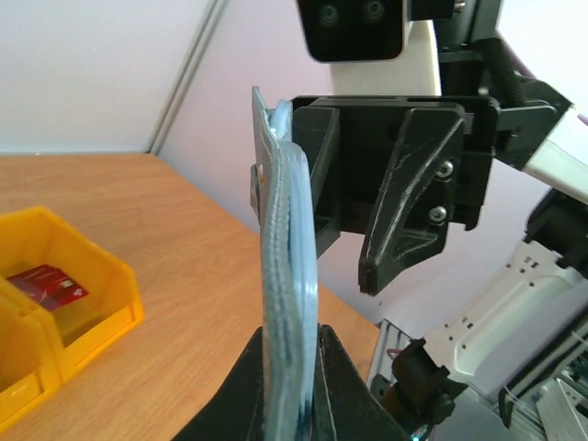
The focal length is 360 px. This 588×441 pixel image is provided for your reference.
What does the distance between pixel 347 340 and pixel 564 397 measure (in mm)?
516

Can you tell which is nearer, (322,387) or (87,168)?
(322,387)

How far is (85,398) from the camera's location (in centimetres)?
35.1

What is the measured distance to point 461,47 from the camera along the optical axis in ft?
0.694

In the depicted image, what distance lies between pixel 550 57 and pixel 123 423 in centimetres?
83.6

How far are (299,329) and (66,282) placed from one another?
17.42 inches

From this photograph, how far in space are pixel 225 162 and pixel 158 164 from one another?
0.541 feet

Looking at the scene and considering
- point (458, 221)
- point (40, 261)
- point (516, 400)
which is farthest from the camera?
point (516, 400)

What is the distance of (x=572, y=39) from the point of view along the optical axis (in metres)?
0.613

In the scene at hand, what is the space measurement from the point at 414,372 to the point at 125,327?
36.9 cm

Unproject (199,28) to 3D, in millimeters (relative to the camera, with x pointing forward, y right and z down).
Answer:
(833, -213, -441)

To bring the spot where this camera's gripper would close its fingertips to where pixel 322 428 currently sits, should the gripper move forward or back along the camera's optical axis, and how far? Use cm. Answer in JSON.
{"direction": "back", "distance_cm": 3.8}

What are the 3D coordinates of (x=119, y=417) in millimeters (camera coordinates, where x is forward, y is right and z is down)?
(353, -170, 198)

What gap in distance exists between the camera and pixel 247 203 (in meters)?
0.878

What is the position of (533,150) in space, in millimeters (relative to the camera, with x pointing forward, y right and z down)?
(255, 173, -48)

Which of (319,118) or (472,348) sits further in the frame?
(472,348)

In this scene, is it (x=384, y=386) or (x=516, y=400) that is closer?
(x=384, y=386)

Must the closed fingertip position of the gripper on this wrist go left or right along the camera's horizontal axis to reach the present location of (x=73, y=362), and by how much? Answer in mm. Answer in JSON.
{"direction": "left", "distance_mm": 204}

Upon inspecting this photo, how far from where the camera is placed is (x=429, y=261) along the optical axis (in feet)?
2.507

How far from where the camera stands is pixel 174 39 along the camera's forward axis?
0.793m

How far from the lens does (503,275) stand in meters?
0.440

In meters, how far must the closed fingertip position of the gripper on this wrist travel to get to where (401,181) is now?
0.066

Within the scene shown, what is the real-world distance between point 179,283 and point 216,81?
52.5 cm

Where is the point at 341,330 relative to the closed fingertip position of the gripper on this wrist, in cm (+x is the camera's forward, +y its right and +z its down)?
(60.6, 9.7, 18.6)

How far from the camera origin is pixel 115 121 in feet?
2.612

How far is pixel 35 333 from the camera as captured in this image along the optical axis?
0.301 meters

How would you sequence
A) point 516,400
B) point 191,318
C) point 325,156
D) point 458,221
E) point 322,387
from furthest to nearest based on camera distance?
point 516,400 > point 191,318 > point 458,221 > point 325,156 > point 322,387
